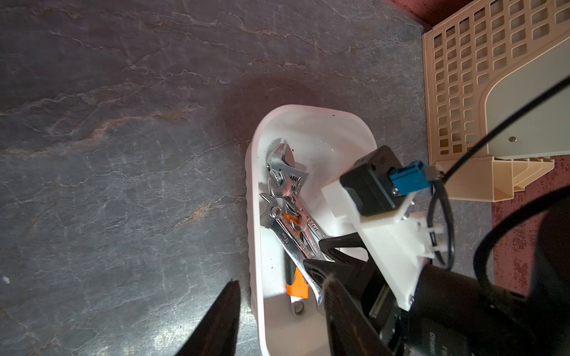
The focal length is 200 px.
Query: Which way is the broad silver open-end spanner at (272, 219) from the gripper, left or right?
Result: left
Query: How far does the hand have to reach forward to get level with the broad silver open-end spanner at (272, 219)? Report lengths in cm. A rough figure will do.
Result: 12 centimeters
